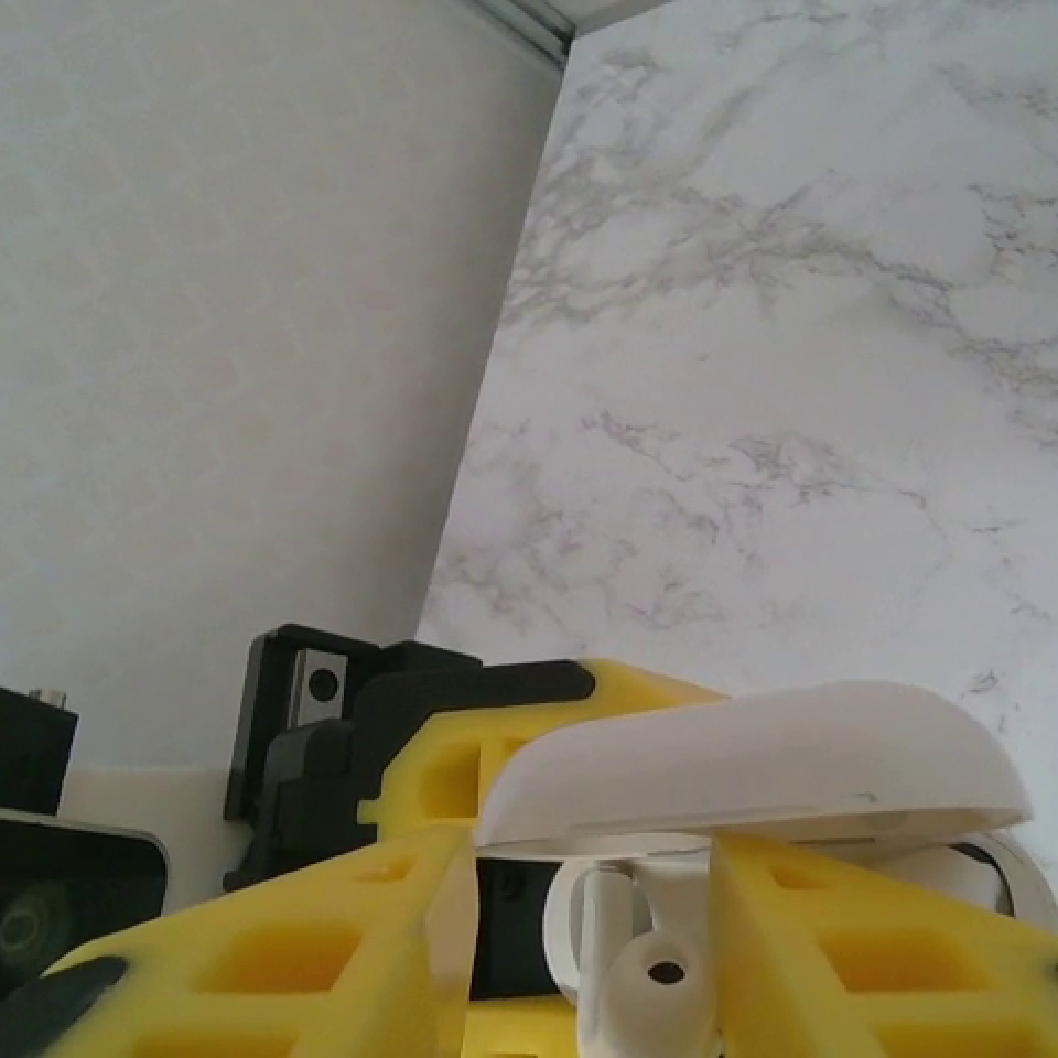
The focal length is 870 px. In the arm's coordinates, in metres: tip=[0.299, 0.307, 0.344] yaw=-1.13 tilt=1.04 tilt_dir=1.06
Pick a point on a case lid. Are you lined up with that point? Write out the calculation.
Case lid: pixel (768, 761)
Going straight down, the gripper lands at: (594, 866)
Gap right in the picture ~ 0.022 m
Gap up in the picture ~ 0.011 m
Picture right, in the arm's axes = (cos(yaw), sin(yaw)) = (cos(-1.13), sin(-1.13)) = (0.427, -0.904)
Picture up, in the arm's axes = (-sin(yaw), cos(yaw)) = (0.904, 0.427)
Move = gap right * picture right + gap up * picture up = 0.022 * (0.427, -0.904) + 0.011 * (0.904, 0.427) = (0.019, -0.015) m
Target = tip + move = (0.299, 0.307) + (0.019, -0.015) = (0.318, 0.292) m
Distance to move = sqrt(0.019**2 + (-0.015)**2) = 0.024 m
Lined up (within 0.02 m)? 0.024 >= 0.02, so no
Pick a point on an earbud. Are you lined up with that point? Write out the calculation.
Earbud: pixel (657, 981)
Going straight down, the gripper lands at: (594, 866)
Gap right in the picture ~ 0.000 m
Gap up in the picture ~ -0.011 m
Picture right, in the arm's axes = (cos(yaw), sin(yaw)) = (cos(-1.13), sin(-1.13)) = (0.427, -0.904)
Picture up, in the arm's axes = (-sin(yaw), cos(yaw)) = (0.904, 0.427)
Move = gap right * picture right + gap up * picture up = 0.000 * (0.427, -0.904) + (-0.011) * (0.904, 0.427) = (-0.010, -0.005) m
Target = tip + move = (0.299, 0.307) + (-0.010, -0.005) = (0.289, 0.302) m
Distance to move = sqrt((-0.010)**2 + (-0.005)**2) = 0.011 m
Lined up (within 0.02 m)? 0.011 < 0.02, so yes
